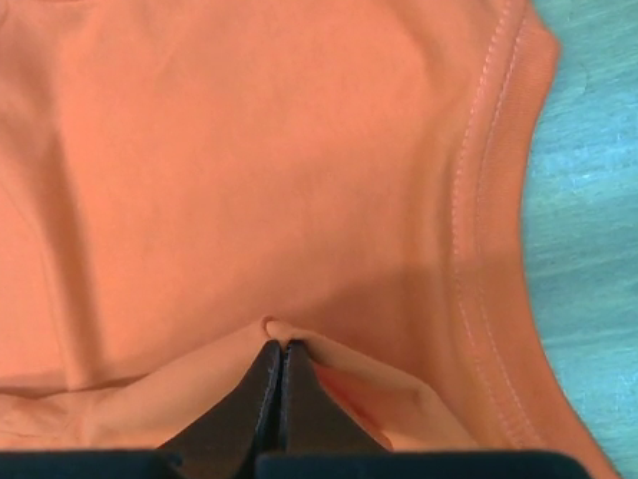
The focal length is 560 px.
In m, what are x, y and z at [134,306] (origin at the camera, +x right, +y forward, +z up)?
(-0.088, 0.263, -0.032)

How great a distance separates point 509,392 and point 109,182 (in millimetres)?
197

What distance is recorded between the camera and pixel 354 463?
0.107 ft

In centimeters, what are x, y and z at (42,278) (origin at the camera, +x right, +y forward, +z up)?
(-13.8, 27.5, -2.0)

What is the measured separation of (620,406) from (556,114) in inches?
4.45

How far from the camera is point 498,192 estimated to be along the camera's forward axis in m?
0.216

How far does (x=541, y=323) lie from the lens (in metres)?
0.217

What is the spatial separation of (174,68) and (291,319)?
119mm

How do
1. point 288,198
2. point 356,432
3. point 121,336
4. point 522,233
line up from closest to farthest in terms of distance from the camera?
1. point 356,432
2. point 522,233
3. point 288,198
4. point 121,336

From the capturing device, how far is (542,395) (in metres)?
0.218

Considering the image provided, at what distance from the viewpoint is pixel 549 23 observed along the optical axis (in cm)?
20.7

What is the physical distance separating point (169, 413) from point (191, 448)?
169 mm

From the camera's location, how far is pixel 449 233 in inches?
8.74

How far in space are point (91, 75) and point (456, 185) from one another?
0.553ft

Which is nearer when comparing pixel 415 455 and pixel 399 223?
pixel 415 455

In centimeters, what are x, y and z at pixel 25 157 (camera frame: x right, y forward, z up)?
(-14.2, 26.9, 4.0)

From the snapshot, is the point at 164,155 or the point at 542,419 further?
the point at 164,155

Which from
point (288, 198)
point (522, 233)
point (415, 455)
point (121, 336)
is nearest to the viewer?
point (415, 455)

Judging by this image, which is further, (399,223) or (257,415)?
(399,223)

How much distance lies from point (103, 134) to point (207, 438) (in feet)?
0.682

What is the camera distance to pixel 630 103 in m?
0.203

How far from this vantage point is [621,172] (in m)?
0.205

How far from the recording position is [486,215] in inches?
8.58
